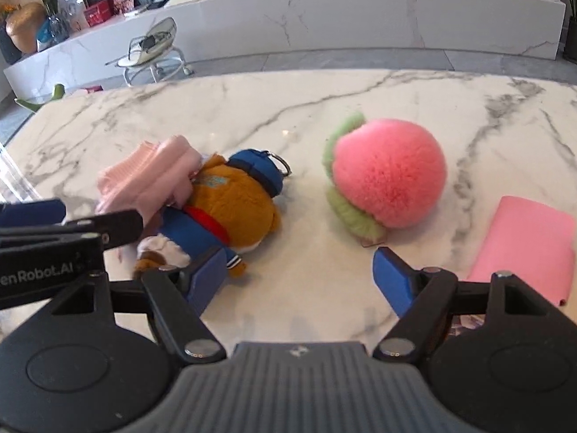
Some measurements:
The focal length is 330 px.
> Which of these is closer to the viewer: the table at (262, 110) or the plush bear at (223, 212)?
plush bear
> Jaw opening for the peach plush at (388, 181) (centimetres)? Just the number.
8.9
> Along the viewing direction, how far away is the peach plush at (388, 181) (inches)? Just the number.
8.2
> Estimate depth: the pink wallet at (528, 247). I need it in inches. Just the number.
7.6
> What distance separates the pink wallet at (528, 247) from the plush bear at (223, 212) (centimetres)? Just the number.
21.9
